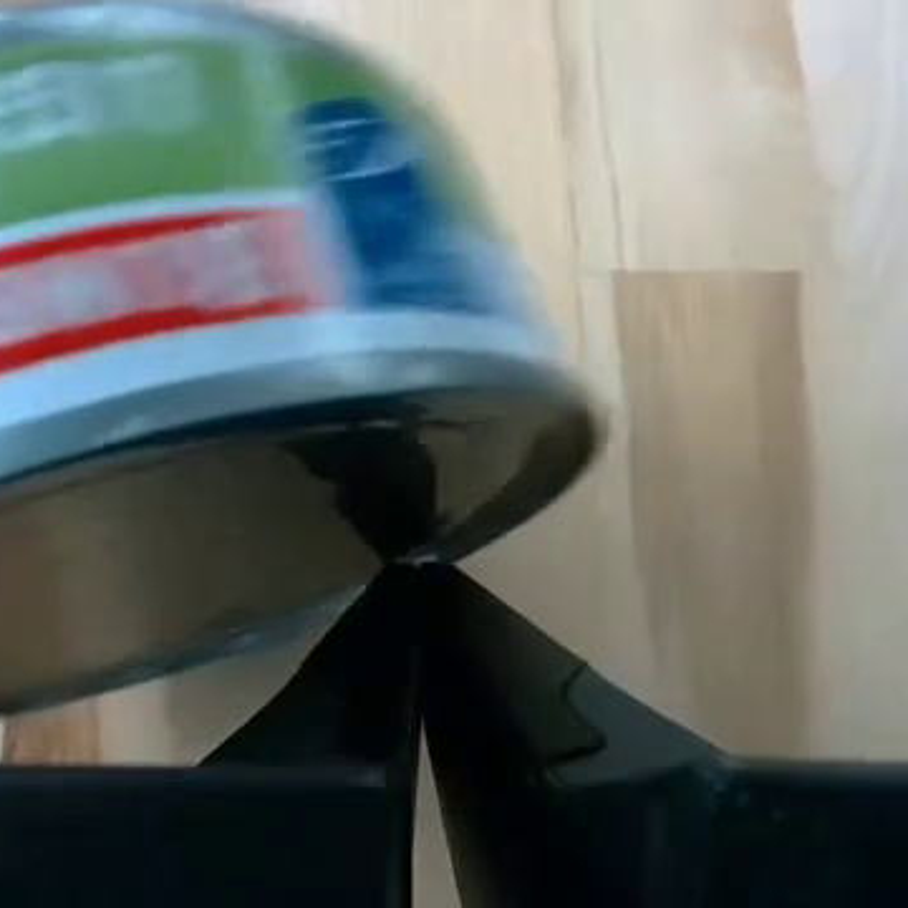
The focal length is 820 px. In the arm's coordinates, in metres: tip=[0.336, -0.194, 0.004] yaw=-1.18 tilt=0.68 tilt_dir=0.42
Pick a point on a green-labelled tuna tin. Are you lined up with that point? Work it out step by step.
Green-labelled tuna tin: at (89, 364)
Spot straight below the gripper: (426, 603)
Offset right in the picture ≈ -0.022 m
Offset up in the picture ≈ 0.001 m
Picture right, in the arm's axes = (cos(yaw), sin(yaw)) = (cos(-1.18), sin(-1.18)) = (0.381, -0.925)
Picture up, in the arm's axes = (-sin(yaw), cos(yaw)) = (0.925, 0.381)
Move = offset right × picture right + offset up × picture up = -0.022 × (0.381, -0.925) + 0.001 × (0.925, 0.381) = (-0.007, 0.021) m
New position = tip + move = (0.336, -0.194) + (-0.007, 0.021) = (0.329, -0.173) m
Distance to move = √((-0.007)² + 0.021²) = 0.022 m
Lined up (within 0.02 m)? 0.022 ≥ 0.02, so no
